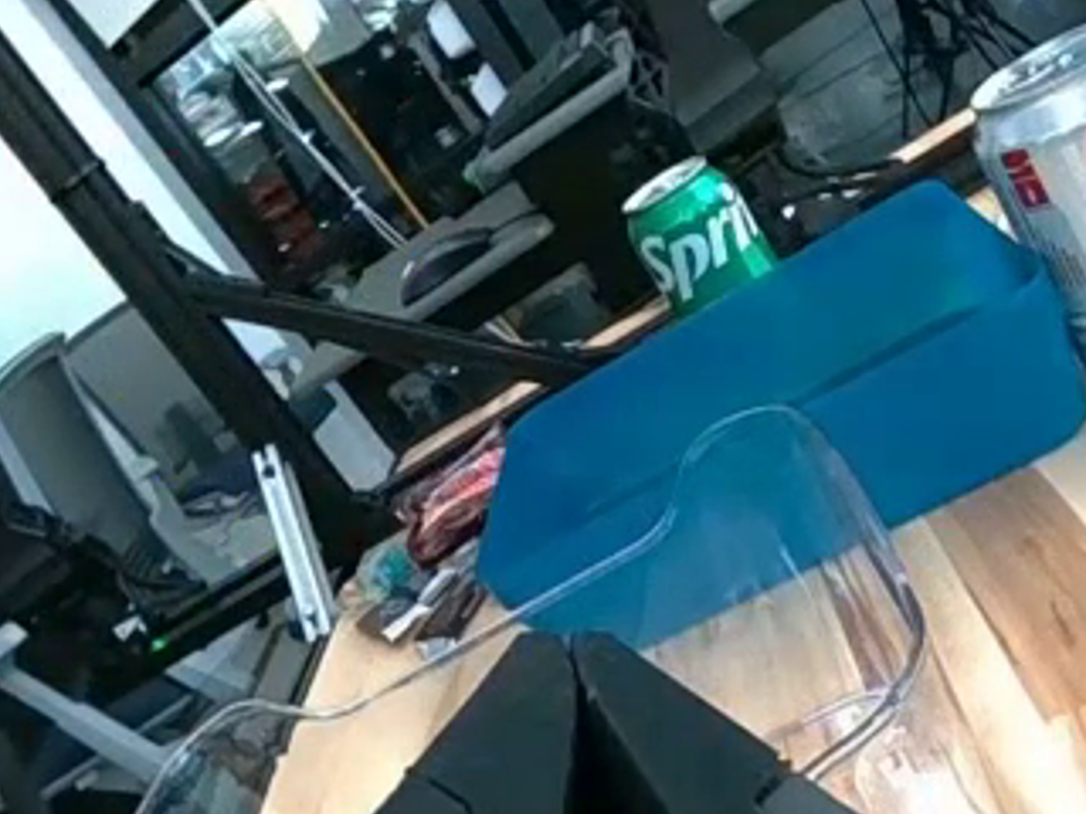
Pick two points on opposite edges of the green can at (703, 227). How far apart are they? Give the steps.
Real size ≈ 6.4 cm
Endpoints: (642, 263), (745, 204)
Apparent size = √((745 − 642)² + (263 − 204)²) = 119 px
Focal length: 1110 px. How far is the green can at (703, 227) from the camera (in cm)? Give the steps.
Depth = focal length × real size ÷ apparent size = 1110 × 6.4 ÷ 119 = 59.7 cm
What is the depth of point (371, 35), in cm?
360.5
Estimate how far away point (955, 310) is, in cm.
53.5
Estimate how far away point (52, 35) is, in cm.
390.7
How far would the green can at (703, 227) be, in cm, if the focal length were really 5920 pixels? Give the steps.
Depth = focal length × real size ÷ apparent size = 5920 × 6.4 ÷ 119 = 318.4 cm
